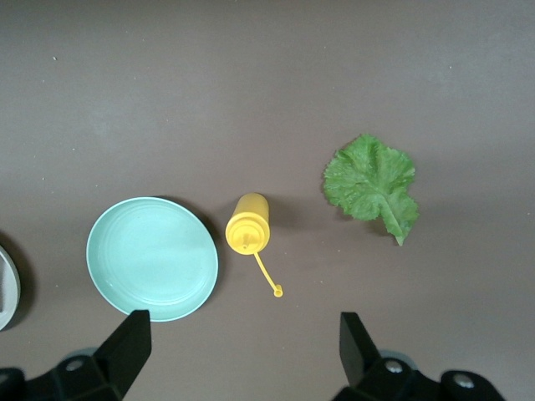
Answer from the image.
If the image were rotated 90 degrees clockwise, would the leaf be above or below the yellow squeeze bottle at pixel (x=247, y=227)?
Below.
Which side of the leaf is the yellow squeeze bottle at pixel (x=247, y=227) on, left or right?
Left.
